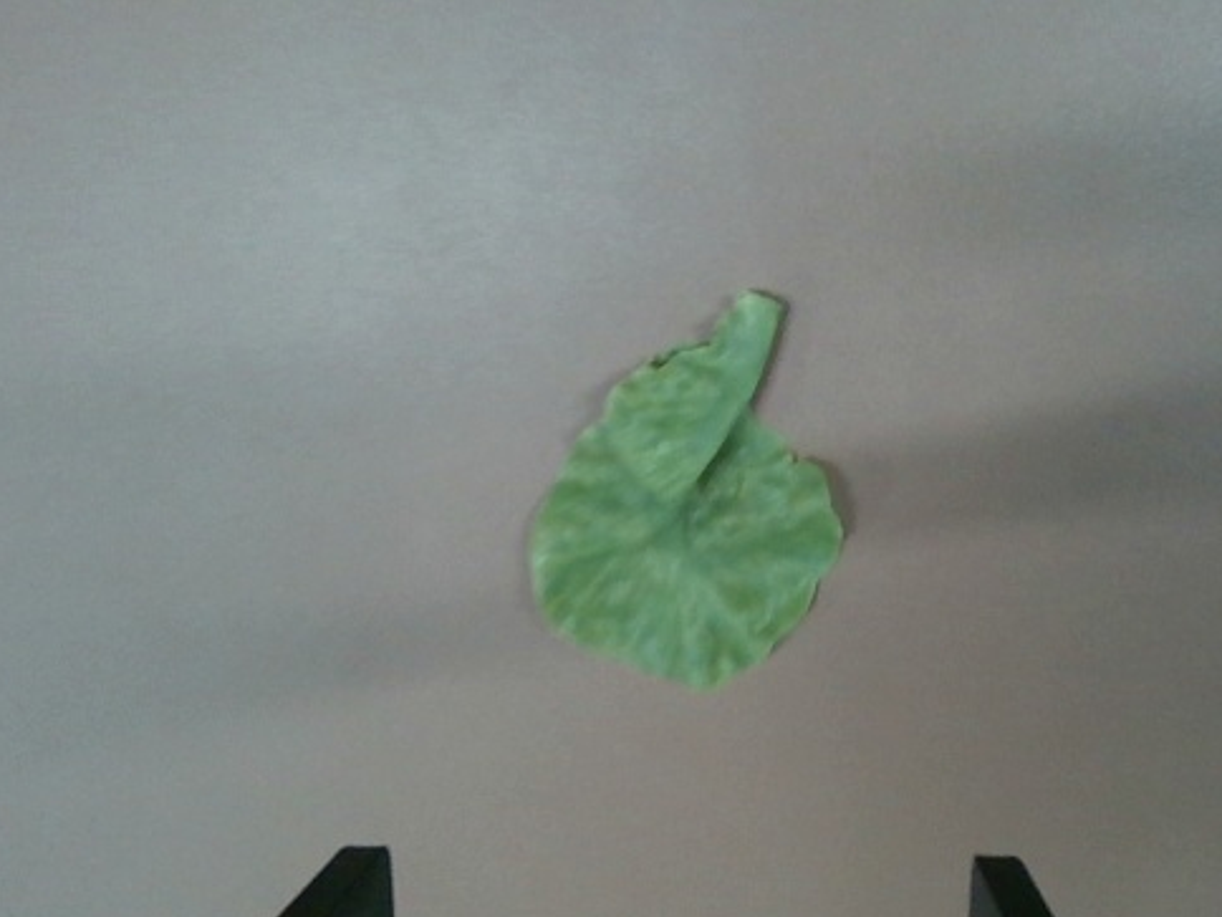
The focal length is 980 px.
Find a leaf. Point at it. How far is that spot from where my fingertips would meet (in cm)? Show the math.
Where the fingertips would meet: at (683, 903), depth: about 16.4 cm
Leaf: at (682, 541), depth: about 36.6 cm
Forward = object depth - fingertip depth = 36.6 - 16.4 = 20.2 cm
Right of the fingertips: about -1.3 cm
Down from the fingertips: about -5.9 cm
Straight-line distance = sqrt(forward^2 + right^2 + down^2) = sqrt(20.2^2 + (-1.3)^2 + (-5.9)^2) = 21.1 cm
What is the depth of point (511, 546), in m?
0.379
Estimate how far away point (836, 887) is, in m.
0.425
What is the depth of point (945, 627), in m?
0.383
